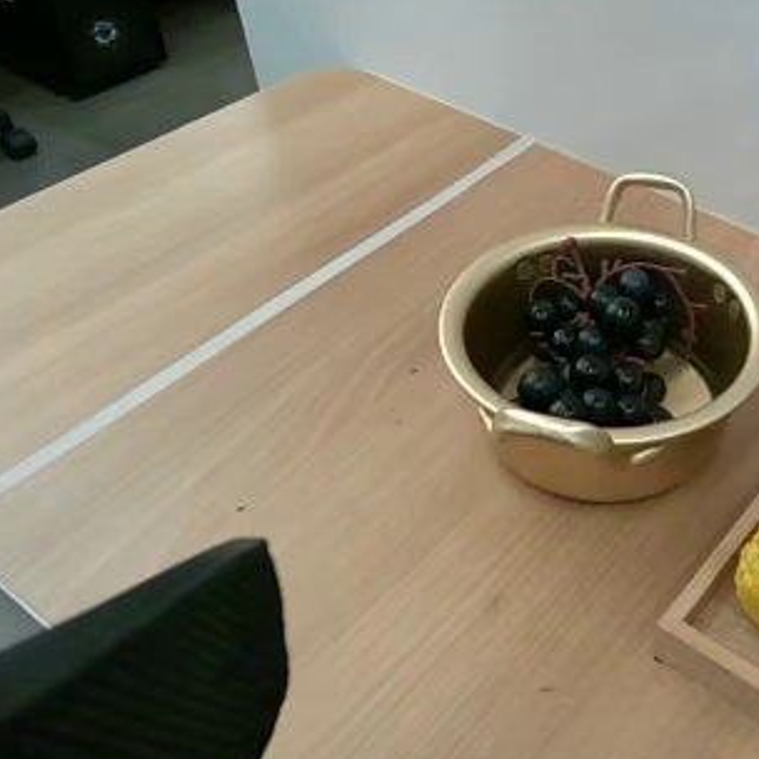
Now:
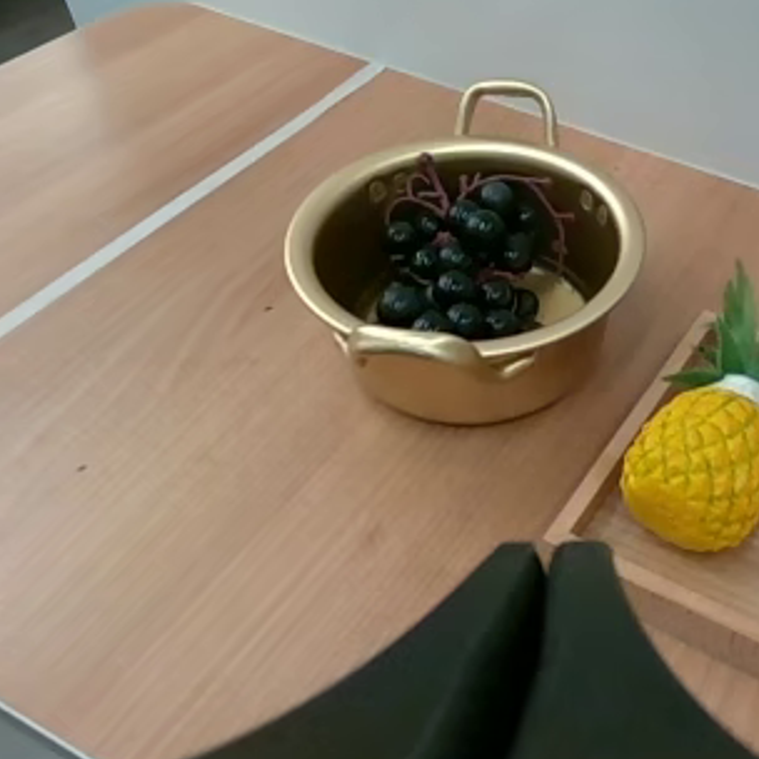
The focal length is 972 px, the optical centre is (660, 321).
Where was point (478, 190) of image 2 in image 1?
[617, 276]
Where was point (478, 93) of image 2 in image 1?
[624, 183]
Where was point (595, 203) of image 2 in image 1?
[727, 297]
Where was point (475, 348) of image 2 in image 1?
[608, 436]
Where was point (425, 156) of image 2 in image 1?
[571, 240]
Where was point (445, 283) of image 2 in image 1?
[582, 366]
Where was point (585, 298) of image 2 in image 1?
[712, 390]
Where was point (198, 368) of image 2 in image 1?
[348, 422]
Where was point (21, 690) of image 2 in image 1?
hidden
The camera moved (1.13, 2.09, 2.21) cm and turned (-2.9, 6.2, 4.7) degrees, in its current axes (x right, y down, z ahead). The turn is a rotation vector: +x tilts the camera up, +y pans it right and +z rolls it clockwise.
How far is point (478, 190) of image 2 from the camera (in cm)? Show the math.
Match in image 1: (617, 276)
Lens distortion: small
Without the rotation = (617, 276) rotated by (2.9, -6.2, -4.7) degrees = (505, 234)
Disparity in y = 234 - 190 = 44 px
Pixels from centre = 234 - 321 = -87 px
Depth = (focal length * move down - pixels from centre * move ahead) / disparity = (972 * 2.09 - (-87) * 2.21) / 44 = (2031.48 - (-192.27)) / 44 = 2223.75 / 44 = 50.5 cm
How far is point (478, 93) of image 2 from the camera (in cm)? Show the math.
Match in image 1: (624, 183)
Lens distortion: small
Without the rotation = (624, 183) rotated by (2.9, -6.2, -4.7) degrees = (504, 139)
Disparity in y = 139 - 93 = 46 px
Pixels from centre = 139 - 321 = -182 px
Depth = (focal length * move down - pixels from centre * move ahead) / disparity = (972 * 2.09 - (-182) * 2.21) / 46 = (2031.48 - (-402.22)) / 46 = 2433.7 / 46 = 52.9 cm
